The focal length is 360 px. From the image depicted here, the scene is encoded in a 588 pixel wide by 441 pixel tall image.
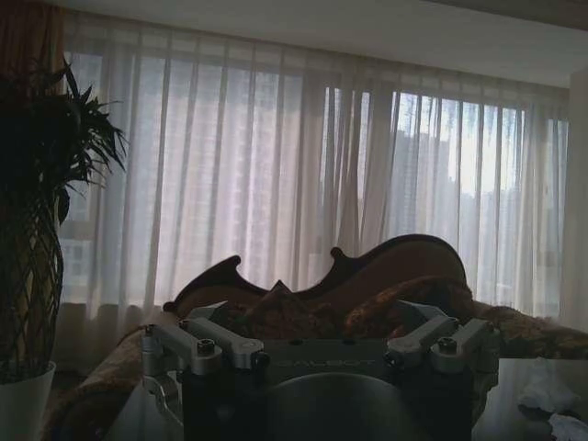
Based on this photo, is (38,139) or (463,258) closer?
(38,139)

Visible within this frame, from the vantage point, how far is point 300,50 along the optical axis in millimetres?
2552

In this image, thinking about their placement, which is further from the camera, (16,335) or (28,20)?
(28,20)

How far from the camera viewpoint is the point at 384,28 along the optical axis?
2.07 meters

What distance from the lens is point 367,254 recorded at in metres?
2.05

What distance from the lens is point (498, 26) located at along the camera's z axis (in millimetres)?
1929

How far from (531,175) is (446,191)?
0.77 metres

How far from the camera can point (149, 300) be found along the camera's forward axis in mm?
2369

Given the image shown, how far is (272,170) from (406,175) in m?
1.02

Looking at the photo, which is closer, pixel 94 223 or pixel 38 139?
pixel 38 139

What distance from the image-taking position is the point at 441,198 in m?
2.77

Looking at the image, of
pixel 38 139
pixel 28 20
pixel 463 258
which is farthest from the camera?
pixel 463 258

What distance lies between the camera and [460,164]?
2.80 meters

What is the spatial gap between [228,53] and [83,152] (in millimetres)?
1251

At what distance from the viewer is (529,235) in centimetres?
290.2

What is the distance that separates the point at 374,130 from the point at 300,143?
577 mm

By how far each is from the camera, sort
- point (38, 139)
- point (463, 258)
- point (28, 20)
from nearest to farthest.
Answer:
point (38, 139), point (28, 20), point (463, 258)

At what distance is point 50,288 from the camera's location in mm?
1704

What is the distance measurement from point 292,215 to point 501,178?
1.71m

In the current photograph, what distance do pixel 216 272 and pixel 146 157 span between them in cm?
103.6

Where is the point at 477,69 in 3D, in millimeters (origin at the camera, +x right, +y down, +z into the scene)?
(1275, -1082, 2513)

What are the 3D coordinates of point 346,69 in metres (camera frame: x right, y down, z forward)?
(0.378, -1.129, 2.635)

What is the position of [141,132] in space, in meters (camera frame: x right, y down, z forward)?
(-1.008, -0.601, 2.377)
